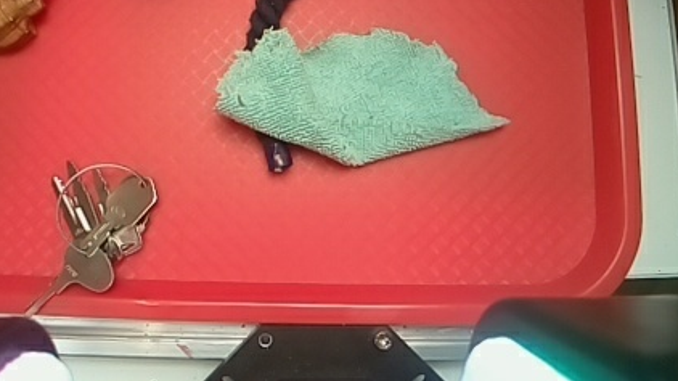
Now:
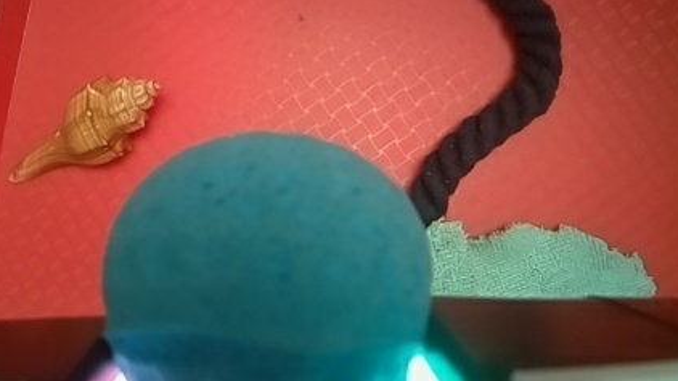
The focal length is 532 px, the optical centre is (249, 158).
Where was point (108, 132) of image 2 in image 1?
[12, 11]
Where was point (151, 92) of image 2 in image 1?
out of view
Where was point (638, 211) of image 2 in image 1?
[433, 12]
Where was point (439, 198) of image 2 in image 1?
[272, 21]
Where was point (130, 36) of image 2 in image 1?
out of view
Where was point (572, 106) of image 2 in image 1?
out of view
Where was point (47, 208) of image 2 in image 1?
out of view
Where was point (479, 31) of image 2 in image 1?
out of view
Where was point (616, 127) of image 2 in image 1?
out of view
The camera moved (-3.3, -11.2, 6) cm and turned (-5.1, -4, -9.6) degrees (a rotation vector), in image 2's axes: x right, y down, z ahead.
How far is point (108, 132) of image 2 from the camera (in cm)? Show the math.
In image 1: (12, 11)
Lens distortion: small
Corrected for the turn = (12, 11) rotated by (5.1, 4, 9.6) degrees = (80, -72)
Parallax in y = -72 - 132 = -204 px
Pixels from centre = -72 - 158 = -230 px
Depth = (focal length * move down - pixels from centre * move ahead) / parallax = (532 * (-11.2) - (-230) * 6) / (-204) = (-5958.4 - (-1380)) / (-204) = -4578.4 / (-204) = 22.4 cm
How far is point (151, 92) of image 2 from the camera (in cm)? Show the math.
In image 1: out of view, so can't triangulate
Depth by eye ≈ 22.5 cm
